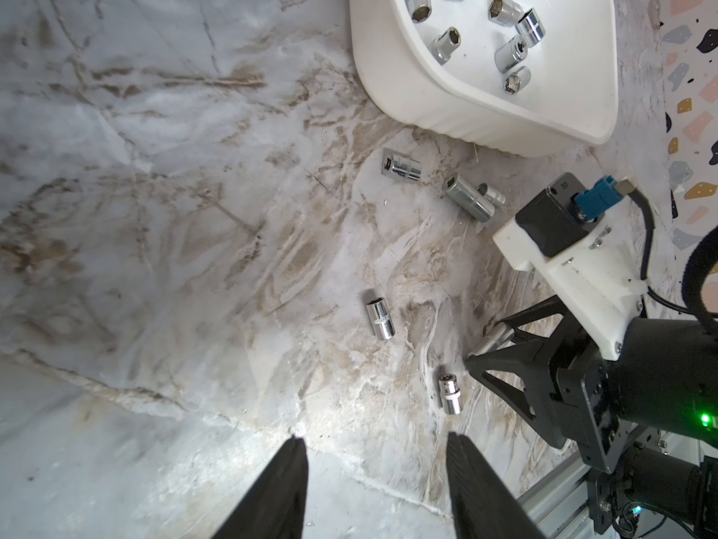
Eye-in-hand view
Q1. Viewing this photo on a small screen that starts at the top and scrolls down, which of the short socket located at (510, 53) or the long socket located at (457, 187) comes into view first?
A: the short socket B: the long socket
A1. A

Q2. To separate the short socket located at (510, 53) from the gripper, is it good advice to move the short socket located at (510, 53) toward the camera image's right?
A: yes B: no
A2. A

Q3. If a loop walks image rows from top to bottom, which of the long socket located at (457, 187) or the short socket located at (510, 53) does it hit first?
A: the long socket B: the short socket
A3. B

